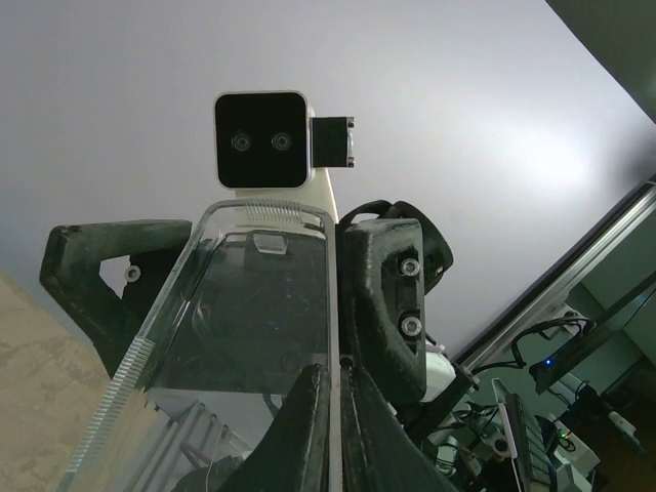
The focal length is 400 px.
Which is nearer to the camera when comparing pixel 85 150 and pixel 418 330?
pixel 418 330

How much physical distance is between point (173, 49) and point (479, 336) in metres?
0.709

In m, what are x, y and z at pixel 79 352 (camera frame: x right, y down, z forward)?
(-0.362, 0.152, 0.574)

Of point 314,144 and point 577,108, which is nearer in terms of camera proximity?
point 314,144

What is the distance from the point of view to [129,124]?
2.083ft

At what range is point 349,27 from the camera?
2.118ft

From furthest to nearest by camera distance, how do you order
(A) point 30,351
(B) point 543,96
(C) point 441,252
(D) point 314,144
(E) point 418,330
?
(B) point 543,96 > (A) point 30,351 > (C) point 441,252 > (D) point 314,144 > (E) point 418,330

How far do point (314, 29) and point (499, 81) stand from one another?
0.323 m

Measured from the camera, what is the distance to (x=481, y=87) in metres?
0.673

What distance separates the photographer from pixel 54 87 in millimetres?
621

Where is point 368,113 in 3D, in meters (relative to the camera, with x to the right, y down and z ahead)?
(0.065, -0.222, 0.663)

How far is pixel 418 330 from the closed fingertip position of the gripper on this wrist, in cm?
5.7

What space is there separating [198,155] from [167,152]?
49mm

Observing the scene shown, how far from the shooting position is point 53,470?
1.371ft

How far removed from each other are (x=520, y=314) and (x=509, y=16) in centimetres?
50.5

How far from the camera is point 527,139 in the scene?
68.8 cm

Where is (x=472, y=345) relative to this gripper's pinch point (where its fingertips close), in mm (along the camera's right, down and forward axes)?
(256, 145, 626)

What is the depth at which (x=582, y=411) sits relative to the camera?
1600 millimetres

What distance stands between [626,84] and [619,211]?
22.1cm

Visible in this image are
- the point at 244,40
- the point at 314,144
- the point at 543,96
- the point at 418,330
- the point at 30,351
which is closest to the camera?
the point at 418,330

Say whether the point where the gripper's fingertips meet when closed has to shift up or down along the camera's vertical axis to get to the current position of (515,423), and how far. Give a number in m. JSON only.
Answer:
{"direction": "down", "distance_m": 0.245}

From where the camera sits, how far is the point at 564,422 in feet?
5.274

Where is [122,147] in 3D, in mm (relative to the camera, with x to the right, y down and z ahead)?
(-332, -161, 638)

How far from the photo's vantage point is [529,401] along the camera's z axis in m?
0.696

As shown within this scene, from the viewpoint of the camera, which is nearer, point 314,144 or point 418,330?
point 418,330

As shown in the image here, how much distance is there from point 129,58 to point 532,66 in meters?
0.662

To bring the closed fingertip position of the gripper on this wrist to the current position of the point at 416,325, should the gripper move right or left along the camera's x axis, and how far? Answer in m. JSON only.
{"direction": "right", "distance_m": 0.030}
